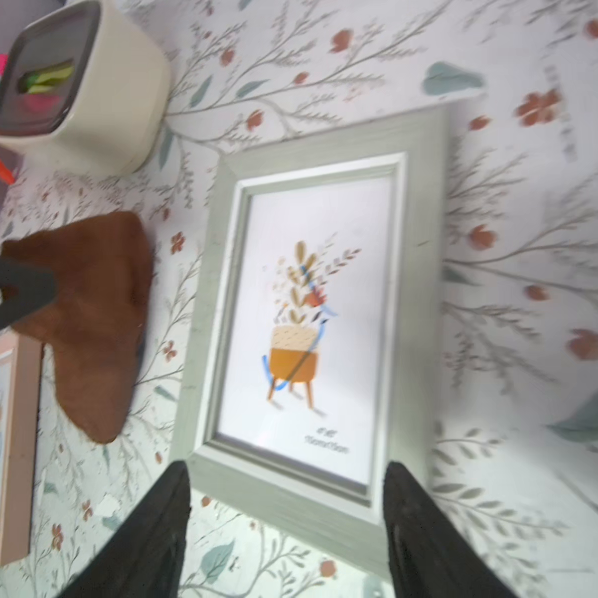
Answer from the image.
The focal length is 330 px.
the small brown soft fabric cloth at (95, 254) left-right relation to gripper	left
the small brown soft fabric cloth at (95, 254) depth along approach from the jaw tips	166 mm
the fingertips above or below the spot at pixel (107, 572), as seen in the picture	above
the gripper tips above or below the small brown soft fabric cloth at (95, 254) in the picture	below
